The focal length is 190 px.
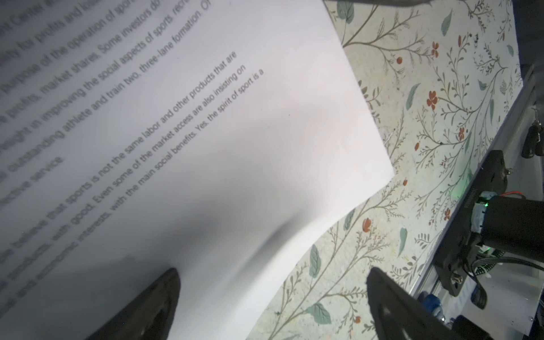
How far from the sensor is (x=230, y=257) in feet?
0.358

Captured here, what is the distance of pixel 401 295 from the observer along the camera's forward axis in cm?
7.4

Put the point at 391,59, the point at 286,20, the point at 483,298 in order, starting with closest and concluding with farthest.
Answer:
the point at 286,20 < the point at 391,59 < the point at 483,298

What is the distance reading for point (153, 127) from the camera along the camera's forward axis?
8.7 cm

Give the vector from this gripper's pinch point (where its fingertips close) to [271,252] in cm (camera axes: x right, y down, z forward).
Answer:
(0.0, -0.2, 2.7)

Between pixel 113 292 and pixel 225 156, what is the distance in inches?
2.99

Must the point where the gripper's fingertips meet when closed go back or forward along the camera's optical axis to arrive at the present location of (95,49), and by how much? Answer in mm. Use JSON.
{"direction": "back", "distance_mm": 17}

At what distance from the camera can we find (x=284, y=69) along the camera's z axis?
111 millimetres

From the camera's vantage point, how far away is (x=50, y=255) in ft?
0.247

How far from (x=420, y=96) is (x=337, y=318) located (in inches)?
7.97

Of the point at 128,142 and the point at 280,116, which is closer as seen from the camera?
the point at 128,142

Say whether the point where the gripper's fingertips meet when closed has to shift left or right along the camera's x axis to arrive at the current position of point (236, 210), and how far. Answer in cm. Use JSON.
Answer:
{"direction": "left", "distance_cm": 2.0}

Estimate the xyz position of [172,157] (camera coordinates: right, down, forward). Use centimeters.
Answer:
(-4.8, -0.6, 9.2)

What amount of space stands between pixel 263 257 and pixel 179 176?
0.067 metres

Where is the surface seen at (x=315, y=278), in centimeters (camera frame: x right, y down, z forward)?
(3.2, 7.5, 14.1)

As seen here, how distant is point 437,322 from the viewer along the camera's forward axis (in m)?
0.063

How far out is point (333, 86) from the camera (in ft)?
0.429

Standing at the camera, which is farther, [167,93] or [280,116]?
[280,116]

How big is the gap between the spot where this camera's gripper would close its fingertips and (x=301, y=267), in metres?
0.046

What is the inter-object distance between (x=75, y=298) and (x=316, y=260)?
0.130m

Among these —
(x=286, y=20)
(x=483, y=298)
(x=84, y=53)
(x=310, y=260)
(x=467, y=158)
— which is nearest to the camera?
(x=84, y=53)

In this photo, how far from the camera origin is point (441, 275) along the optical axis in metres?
0.224

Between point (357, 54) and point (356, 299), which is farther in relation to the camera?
point (356, 299)

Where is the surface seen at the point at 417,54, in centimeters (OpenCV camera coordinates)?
(13.6, -10.1, 17.8)

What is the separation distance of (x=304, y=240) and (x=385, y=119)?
0.386 ft

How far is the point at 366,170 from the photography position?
0.155 meters

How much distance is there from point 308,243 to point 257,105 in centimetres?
9.3
